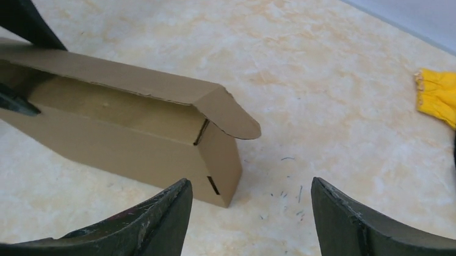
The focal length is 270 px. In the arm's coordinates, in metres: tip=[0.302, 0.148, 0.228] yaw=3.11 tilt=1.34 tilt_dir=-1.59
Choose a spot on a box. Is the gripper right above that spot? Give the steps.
Box: at (148, 124)
Where the gripper would land: (257, 240)
Offset right in the image ≈ -0.083 m
Offset up in the image ≈ 0.058 m
Image right, in the arm's axes = (cos(yaw), sin(yaw)) = (cos(3.11), sin(3.11)) = (-1.000, 0.032)
Image up, in the arm's axes = (-sin(yaw), cos(yaw)) = (-0.032, -1.000)
Move = offset right × image right + offset up × image up = -0.083 × (-1.000, 0.032) + 0.058 × (-0.032, -1.000) = (0.081, -0.061) m
Goal = tip + move = (0.302, 0.148) + (0.081, -0.061) = (0.383, 0.087) m
Distance to move = √(0.081² + (-0.061)²) = 0.101 m
Lined up (within 0.02 m)? 0.101 ≥ 0.02, so no
